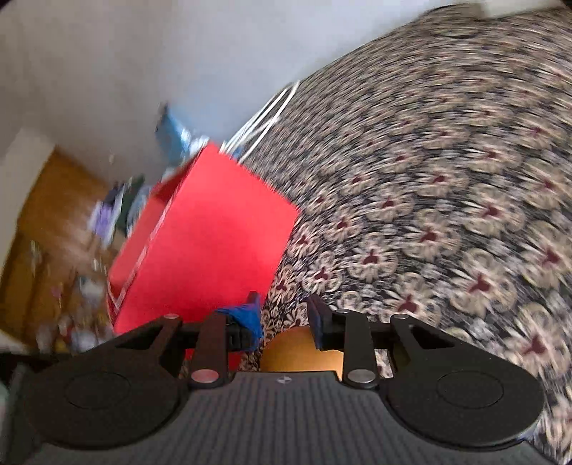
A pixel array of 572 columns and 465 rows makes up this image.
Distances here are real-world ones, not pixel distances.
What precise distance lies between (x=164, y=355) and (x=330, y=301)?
0.159 meters

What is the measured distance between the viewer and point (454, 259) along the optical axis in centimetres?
14.3

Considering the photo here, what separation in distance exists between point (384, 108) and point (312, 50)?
0.349 metres

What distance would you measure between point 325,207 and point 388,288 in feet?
0.393

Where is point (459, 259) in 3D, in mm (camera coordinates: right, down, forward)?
(109, 16, 140)

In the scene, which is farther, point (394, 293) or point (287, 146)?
point (287, 146)

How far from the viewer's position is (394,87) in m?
0.280

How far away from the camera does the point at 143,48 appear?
0.599 m

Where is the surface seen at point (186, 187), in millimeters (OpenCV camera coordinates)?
(-82, -38, 209)

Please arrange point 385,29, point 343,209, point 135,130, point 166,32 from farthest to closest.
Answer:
point 135,130
point 166,32
point 385,29
point 343,209

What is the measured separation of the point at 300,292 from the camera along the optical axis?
0.234 metres

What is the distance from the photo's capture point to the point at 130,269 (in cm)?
40.9

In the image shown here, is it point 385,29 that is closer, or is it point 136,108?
point 385,29

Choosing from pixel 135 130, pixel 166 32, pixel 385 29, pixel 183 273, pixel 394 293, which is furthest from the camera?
pixel 135 130

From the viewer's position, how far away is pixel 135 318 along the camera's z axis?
0.175 m

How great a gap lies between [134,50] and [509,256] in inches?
39.71

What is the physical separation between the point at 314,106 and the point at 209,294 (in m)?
0.363

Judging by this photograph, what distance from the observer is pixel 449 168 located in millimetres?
174

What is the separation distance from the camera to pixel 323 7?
1.263 feet

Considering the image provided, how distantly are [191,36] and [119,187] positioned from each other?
41.37 inches

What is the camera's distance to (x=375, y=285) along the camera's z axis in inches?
7.11

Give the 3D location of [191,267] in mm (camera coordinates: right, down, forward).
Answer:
(-77, 28, 208)

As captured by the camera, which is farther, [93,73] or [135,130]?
[135,130]
